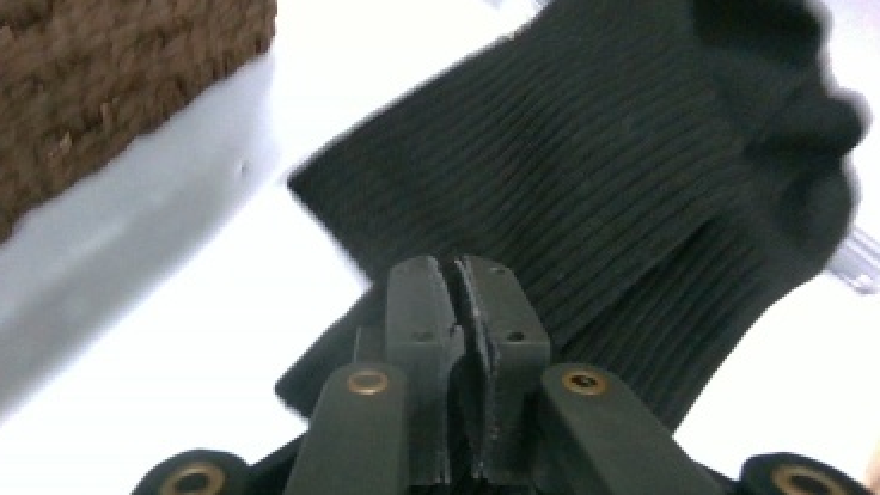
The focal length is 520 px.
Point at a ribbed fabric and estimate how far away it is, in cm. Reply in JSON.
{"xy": [613, 159], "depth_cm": 10.8}
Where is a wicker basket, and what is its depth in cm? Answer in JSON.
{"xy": [46, 68], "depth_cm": 9.3}
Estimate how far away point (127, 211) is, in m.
0.118
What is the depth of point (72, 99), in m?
0.100
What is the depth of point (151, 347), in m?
0.109
